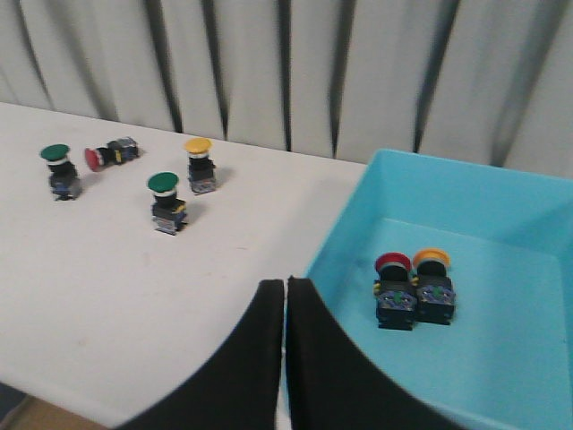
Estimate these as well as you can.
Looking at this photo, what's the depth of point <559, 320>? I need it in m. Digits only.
0.439
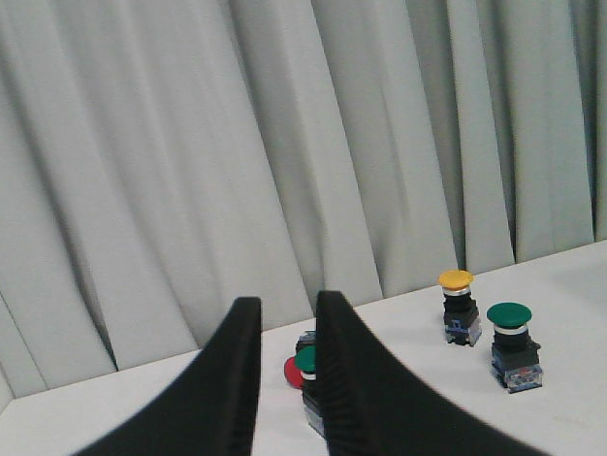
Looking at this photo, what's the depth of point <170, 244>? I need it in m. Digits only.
0.654
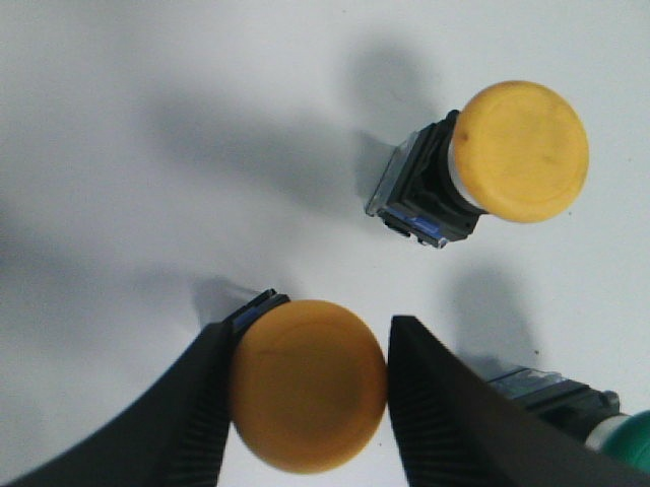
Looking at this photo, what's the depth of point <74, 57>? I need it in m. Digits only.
0.197
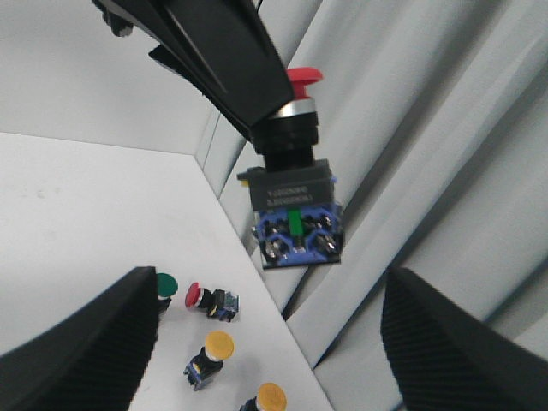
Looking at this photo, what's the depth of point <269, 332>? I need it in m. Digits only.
0.688
